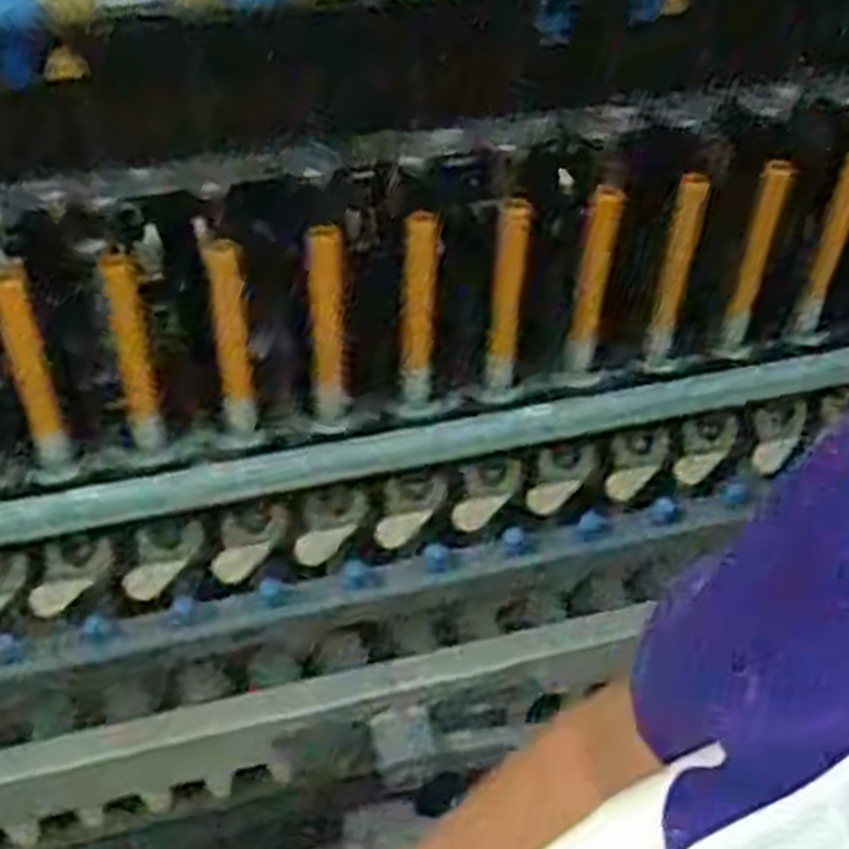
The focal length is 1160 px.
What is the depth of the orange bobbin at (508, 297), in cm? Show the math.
Endpoints: (517, 198), (496, 395)
Real size ≈ 15.6 cm
Size in the image = √((517 − 496)² + (395 − 198)²) = 198 px
Depth = focal length × real size / size in the image = 1160 × 15.6 / 198 = 91.4 cm
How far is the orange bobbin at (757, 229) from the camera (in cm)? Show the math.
Endpoints: (783, 161), (733, 316)
Real size ≈ 13.2 cm
Size in the image = √((783 − 733)² + (316 − 161)²) = 163 px
Depth = focal length × real size / size in the image = 1160 × 13.2 / 163 = 93.9 cm
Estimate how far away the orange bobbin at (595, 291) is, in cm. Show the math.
Endpoints: (609, 186), (573, 373)
Real size ≈ 15.1 cm
Size in the image = √((609 − 573)² + (373 − 186)²) = 190 px
Depth = focal length × real size / size in the image = 1160 × 15.1 / 190 = 92.2 cm
